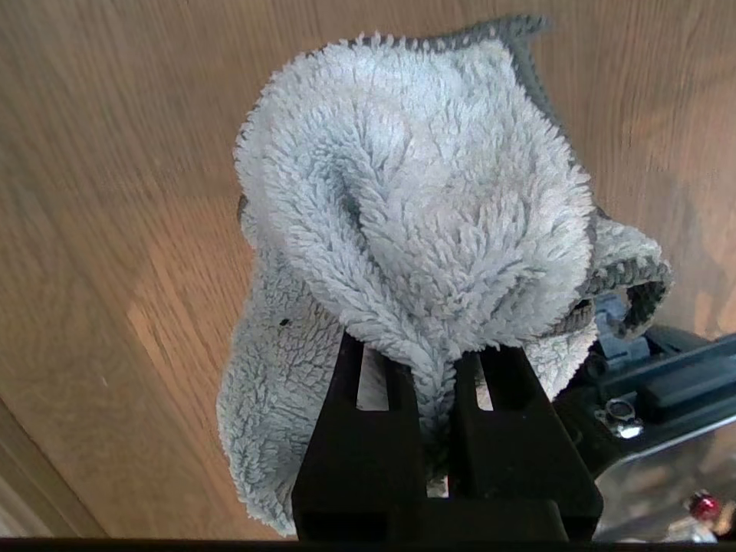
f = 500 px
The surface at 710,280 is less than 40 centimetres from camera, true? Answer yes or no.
No.
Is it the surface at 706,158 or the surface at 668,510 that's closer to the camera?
surface at 668,510
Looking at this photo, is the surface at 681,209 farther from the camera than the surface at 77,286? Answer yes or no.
Yes.
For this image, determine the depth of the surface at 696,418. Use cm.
39.5
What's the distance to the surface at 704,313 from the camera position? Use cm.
67.6
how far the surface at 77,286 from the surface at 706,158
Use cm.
65.2
